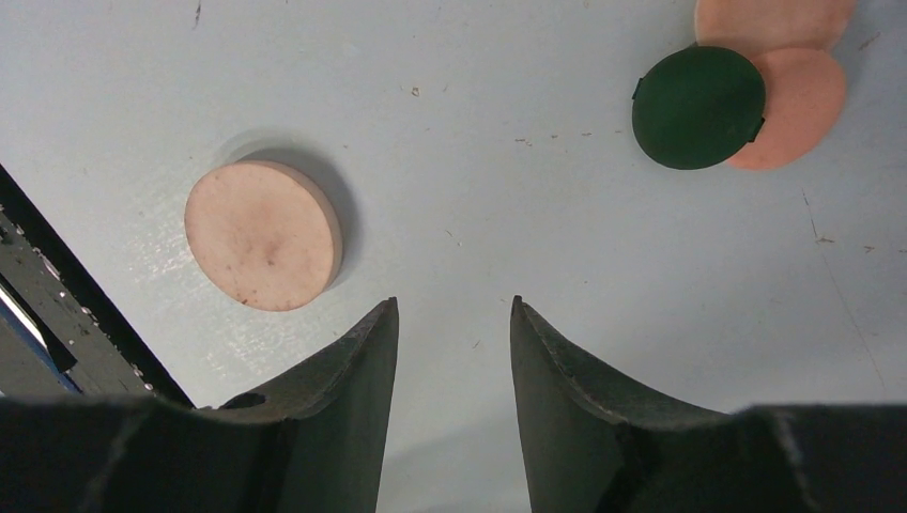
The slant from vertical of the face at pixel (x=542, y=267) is 90°.
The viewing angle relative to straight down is 23°.
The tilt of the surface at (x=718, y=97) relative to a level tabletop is 14°.
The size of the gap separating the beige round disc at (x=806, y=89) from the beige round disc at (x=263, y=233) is 193 mm.
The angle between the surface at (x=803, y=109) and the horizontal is 11°.
